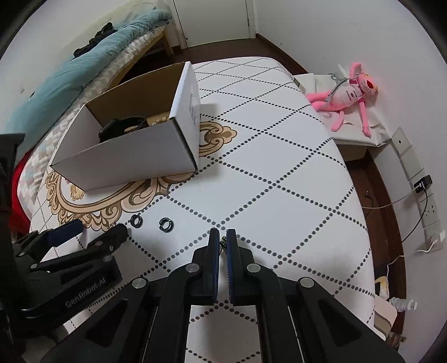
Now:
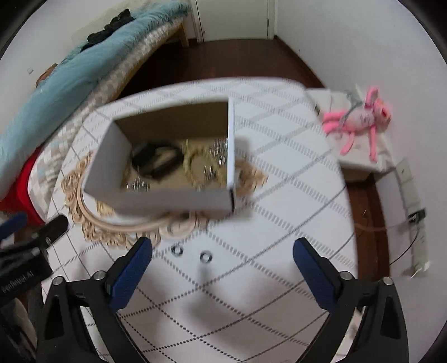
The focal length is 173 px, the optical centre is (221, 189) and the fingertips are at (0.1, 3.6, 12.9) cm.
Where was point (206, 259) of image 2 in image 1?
[166, 227]
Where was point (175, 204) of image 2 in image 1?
[131, 166]
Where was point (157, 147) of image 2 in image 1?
[126, 127]
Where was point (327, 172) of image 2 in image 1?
[305, 122]
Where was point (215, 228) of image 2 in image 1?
[177, 191]
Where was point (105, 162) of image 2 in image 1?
[73, 143]
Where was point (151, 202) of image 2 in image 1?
[109, 168]
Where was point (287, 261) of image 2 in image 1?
[267, 224]
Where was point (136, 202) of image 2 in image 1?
[95, 171]
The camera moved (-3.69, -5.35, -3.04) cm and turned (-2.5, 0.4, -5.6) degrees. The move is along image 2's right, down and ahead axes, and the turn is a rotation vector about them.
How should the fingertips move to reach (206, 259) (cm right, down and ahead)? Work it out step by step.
Same point in image 1: (166, 227)
Lens distortion: small
Without the rotation = (166, 227) rotated by (2.5, -0.4, 5.6) degrees = (162, 214)
Parallax in y = 214 - 259 = -45 px
Pixels from centre = 214 - 189 = 25 px
Depth = (focal length * move down - pixels from centre * move ahead) / parallax = (173 * (-5.35) - 25 * (-3.04)) / (-45) = (-925.55 - (-76)) / (-45) = -849.55 / (-45) = 18.9 cm
Right of the camera ≈ -1.8 cm
Down from the camera ≈ 8.1 cm
From the fingertips = (right, down, depth) - fingertips = (-1.8, 8.1, 18.9) - (0.1, 3.6, 12.9) = (-1.9, 4.5, 6.0) cm
Between the fingers? no
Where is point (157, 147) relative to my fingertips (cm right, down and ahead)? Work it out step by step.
Same point in image 1: (126, 127)
Lens distortion: too large to triangulate
Estimated depth ≈ 23.5 cm
Right of the camera ≈ -9.3 cm
Down from the camera ≈ -6.1 cm
From the fingertips = (right, down, depth) - fingertips = (-9.3, -6.1, 23.5) - (0.1, 3.6, 12.9) = (-9.4, -9.7, 10.6) cm
Between the fingers? no
